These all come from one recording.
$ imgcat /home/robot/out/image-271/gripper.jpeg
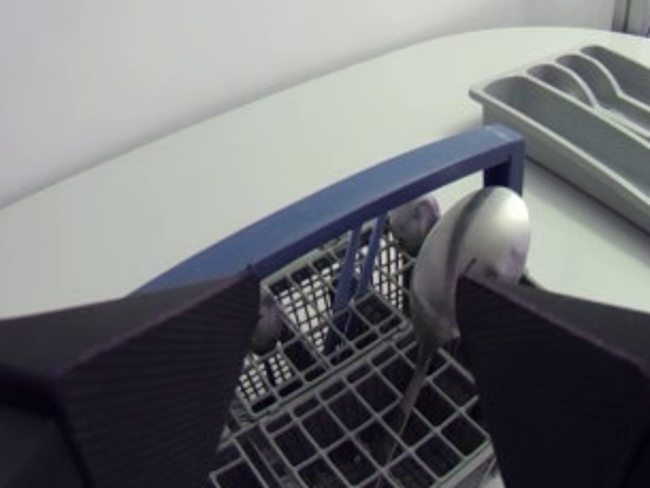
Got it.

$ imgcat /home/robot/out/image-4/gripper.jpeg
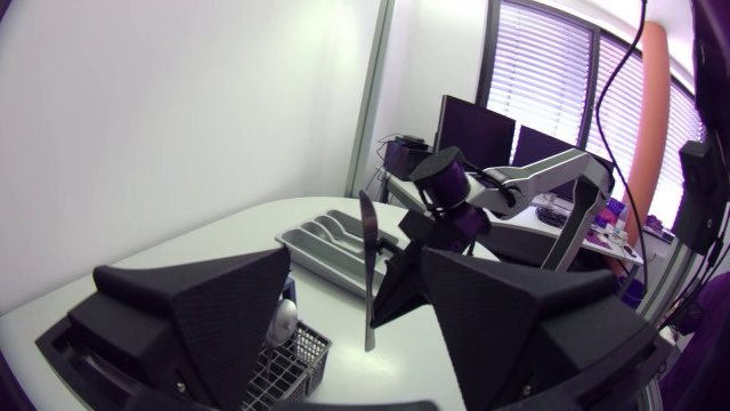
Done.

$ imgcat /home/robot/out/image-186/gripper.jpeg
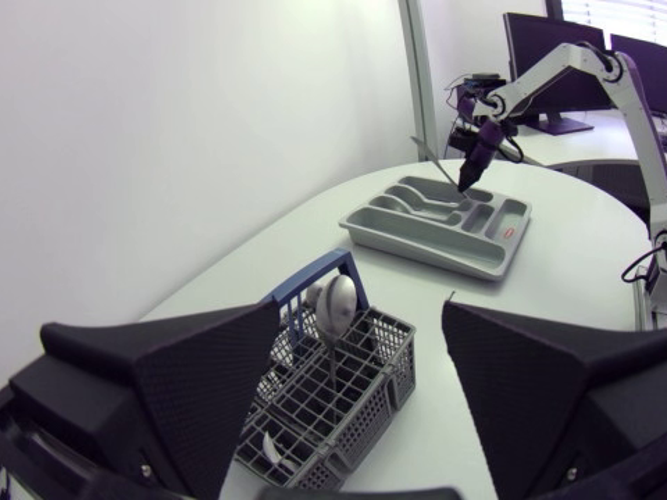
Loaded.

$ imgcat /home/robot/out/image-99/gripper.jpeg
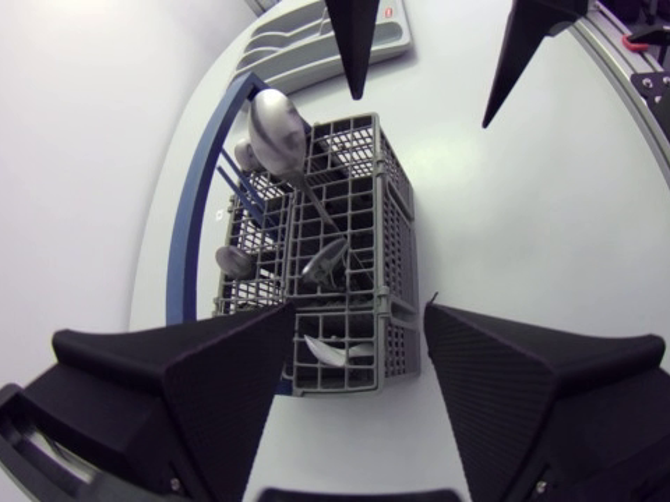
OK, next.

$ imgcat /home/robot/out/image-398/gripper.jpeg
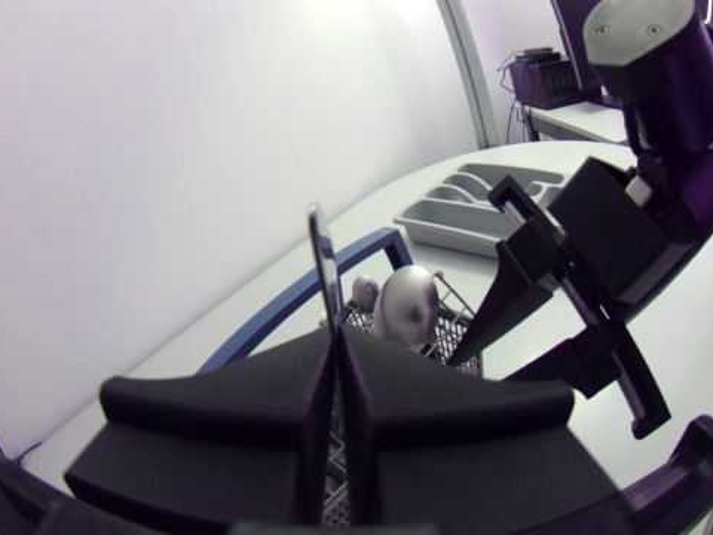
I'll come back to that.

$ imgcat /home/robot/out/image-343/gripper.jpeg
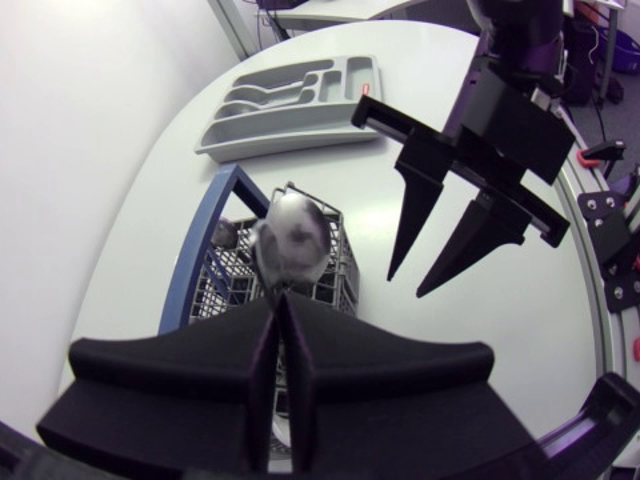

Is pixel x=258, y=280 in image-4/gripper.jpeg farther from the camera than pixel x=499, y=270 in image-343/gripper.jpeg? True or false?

false

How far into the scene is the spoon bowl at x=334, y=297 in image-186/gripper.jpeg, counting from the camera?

271 mm

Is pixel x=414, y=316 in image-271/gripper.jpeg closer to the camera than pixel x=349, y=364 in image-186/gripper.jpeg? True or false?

true

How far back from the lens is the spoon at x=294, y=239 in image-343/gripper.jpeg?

183 mm

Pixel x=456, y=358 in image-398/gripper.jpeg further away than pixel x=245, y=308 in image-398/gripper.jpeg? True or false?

false

